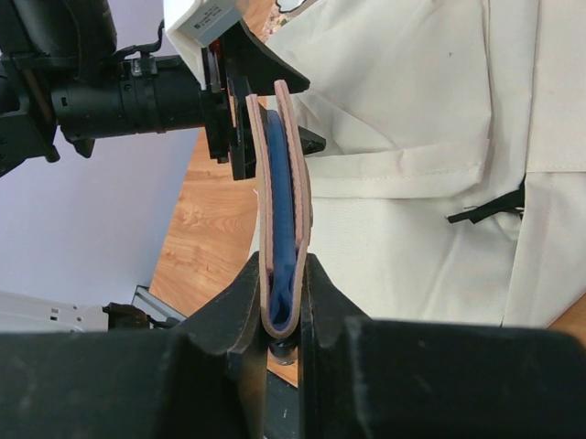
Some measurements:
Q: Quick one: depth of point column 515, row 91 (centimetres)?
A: About 28.8 cm.
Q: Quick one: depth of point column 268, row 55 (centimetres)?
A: About 33.8 cm.
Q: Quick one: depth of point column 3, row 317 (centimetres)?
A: About 41.6 cm.
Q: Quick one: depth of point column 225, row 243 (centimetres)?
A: About 62.7 cm.
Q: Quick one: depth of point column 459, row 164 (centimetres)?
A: About 28.3 cm.
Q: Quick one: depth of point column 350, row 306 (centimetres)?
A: About 9.5 cm.
